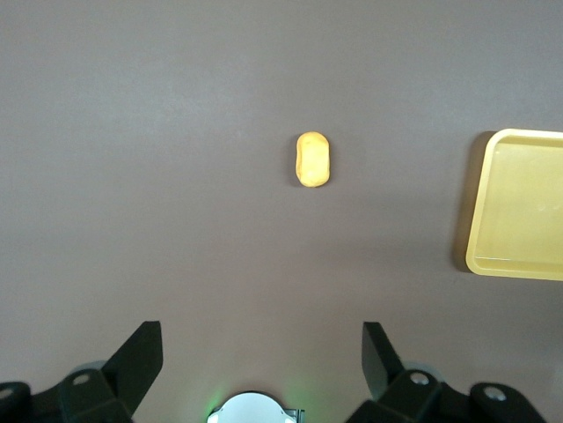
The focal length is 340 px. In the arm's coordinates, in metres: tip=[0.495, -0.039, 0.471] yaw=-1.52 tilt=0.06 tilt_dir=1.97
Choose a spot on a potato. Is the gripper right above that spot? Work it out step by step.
Potato: pixel (313, 159)
Spot straight below the gripper: (292, 221)
Offset right in the picture ≈ 0.038 m
Offset up in the picture ≈ 0.108 m
Picture right, in the arm's axes = (cos(yaw), sin(yaw)) = (cos(-1.52), sin(-1.52)) = (0.051, -0.999)
Picture up, in the arm's axes = (-sin(yaw), cos(yaw)) = (0.999, 0.051)
Move = offset right * picture right + offset up * picture up = 0.038 * (0.051, -0.999) + 0.108 * (0.999, 0.051) = (0.110, -0.032) m
New position = tip + move = (0.495, -0.039) + (0.110, -0.032) = (0.605, -0.071) m
Distance to move = sqrt(0.110^2 + (-0.032)^2) = 0.115 m
Lined up (within 0.02 m)? 0.115 >= 0.02, so no
